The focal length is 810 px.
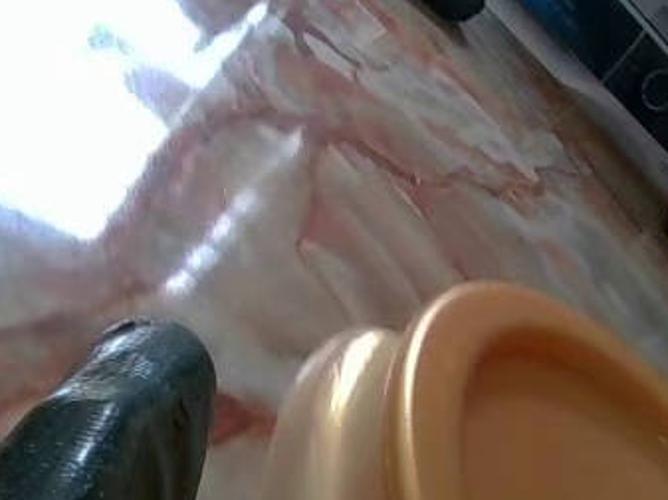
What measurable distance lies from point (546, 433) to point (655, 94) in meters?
0.883

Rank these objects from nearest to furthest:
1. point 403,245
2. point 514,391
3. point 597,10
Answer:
point 514,391 → point 403,245 → point 597,10

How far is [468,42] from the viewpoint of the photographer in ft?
1.952

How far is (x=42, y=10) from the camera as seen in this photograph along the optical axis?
0.232 m

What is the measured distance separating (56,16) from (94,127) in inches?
1.72

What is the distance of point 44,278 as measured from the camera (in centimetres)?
16.6

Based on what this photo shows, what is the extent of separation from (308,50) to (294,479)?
0.867 ft

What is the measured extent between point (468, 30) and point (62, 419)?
59.4 centimetres

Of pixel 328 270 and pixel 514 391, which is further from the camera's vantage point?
pixel 328 270

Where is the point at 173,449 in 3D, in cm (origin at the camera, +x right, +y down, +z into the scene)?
(-1.7, 2.1, 8.4)

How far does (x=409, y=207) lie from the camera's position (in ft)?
1.017

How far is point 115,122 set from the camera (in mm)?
218

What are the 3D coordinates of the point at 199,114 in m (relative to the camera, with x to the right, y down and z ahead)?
(-0.040, -0.040, 0.248)

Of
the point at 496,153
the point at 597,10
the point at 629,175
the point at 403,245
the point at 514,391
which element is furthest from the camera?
the point at 597,10

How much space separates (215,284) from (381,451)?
0.098m

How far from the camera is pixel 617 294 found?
436mm

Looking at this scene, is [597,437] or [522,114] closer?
[597,437]

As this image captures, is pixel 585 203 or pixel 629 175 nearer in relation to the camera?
pixel 585 203

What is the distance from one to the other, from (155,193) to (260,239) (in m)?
0.032

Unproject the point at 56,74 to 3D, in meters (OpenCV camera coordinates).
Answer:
(-0.070, -0.044, 0.216)

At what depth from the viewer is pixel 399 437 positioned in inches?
4.19

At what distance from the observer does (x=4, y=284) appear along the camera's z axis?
0.520ft

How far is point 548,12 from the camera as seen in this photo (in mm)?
909
